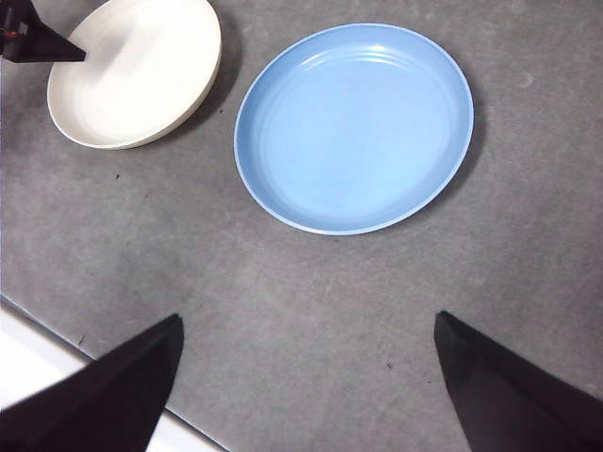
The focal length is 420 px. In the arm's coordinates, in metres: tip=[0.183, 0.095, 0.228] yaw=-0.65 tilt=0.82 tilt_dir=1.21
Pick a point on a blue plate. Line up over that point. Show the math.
Blue plate: pixel (354, 124)
Where the gripper would land: (390, 376)
Error right in the picture ≈ -0.015 m
Error up in the picture ≈ 0.210 m
Picture right, in the arm's axes = (cos(yaw), sin(yaw)) = (cos(-0.65), sin(-0.65)) = (0.796, -0.605)
Picture up, in the arm's axes = (-sin(yaw), cos(yaw)) = (0.605, 0.796)
Move = error right × picture right + error up × picture up = -0.015 × (0.796, -0.605) + 0.210 × (0.605, 0.796) = (0.115, 0.176) m
Goal = tip + move = (0.183, 0.095) + (0.115, 0.176) = (0.298, 0.271) m
Length of the move = √(0.115² + 0.176²) = 0.210 m
Already lined up (within 0.02 m)? 0.210 ≥ 0.02, so no
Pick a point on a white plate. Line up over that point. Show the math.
White plate: pixel (147, 71)
Where the gripper would land: (390, 376)
Error right in the picture ≈ -0.230 m
Error up in the picture ≈ 0.305 m
Picture right, in the arm's axes = (cos(yaw), sin(yaw)) = (cos(-0.65), sin(-0.65)) = (0.796, -0.605)
Picture up, in the arm's axes = (-sin(yaw), cos(yaw)) = (0.605, 0.796)
Move = error right × picture right + error up × picture up = -0.230 × (0.796, -0.605) + 0.305 × (0.605, 0.796) = (0.001, 0.382) m
Goal = tip + move = (0.183, 0.095) + (0.001, 0.382) = (0.184, 0.477) m
Length of the move = √(0.001² + 0.382²) = 0.382 m
Already lined up (within 0.02 m)? 0.382 ≥ 0.02, so no
